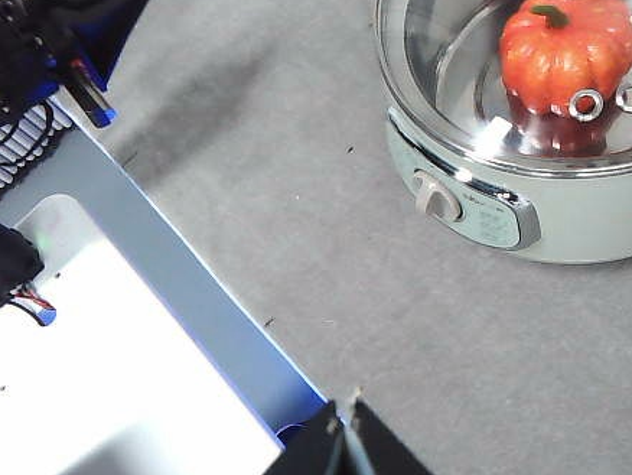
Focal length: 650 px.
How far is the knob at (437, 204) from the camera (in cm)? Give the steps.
Physical span: about 3.5 cm
Opposite edges: (414, 181), (454, 221)
Apparent span = sqrt((454 - 414)^2 + (221 - 181)^2) = 57 px
Depth = focal length * physical span / apparent span = 650 * 3.5 / 57 = 39.9 cm
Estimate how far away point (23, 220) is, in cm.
59.3
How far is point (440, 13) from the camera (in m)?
0.450
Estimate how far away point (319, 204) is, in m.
0.521
